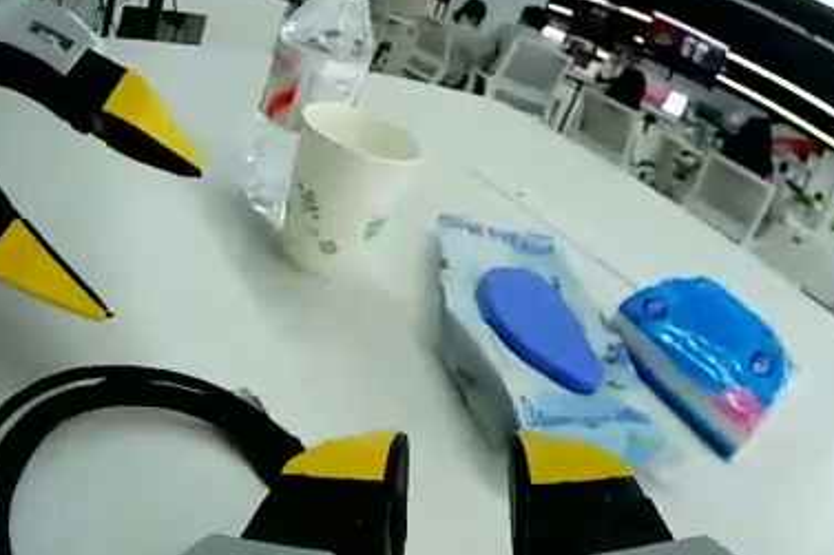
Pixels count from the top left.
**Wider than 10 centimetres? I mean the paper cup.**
No

